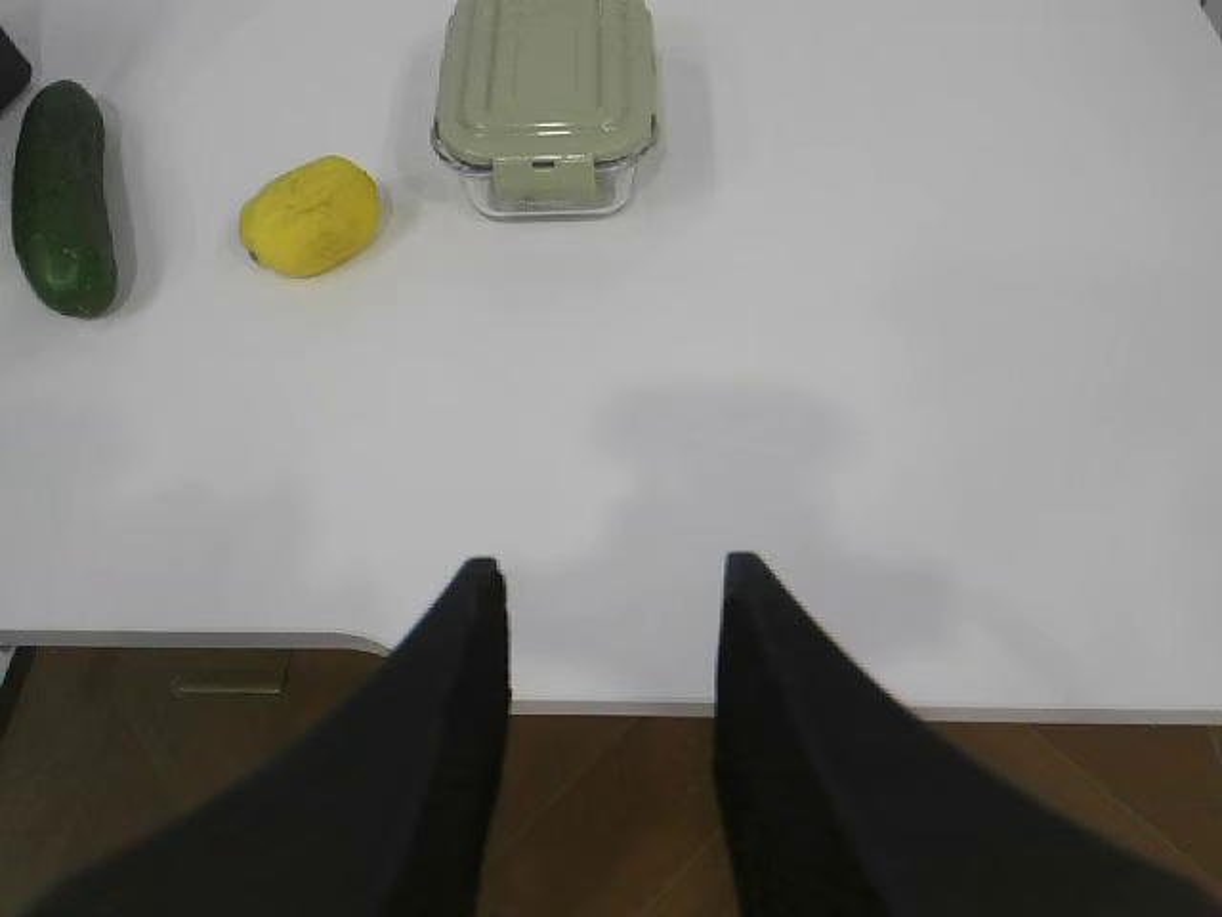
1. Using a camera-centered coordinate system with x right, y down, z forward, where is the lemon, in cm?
-13.9, -9.4, 43.1
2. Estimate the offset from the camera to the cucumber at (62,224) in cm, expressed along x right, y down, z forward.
-25.3, -9.1, 43.2
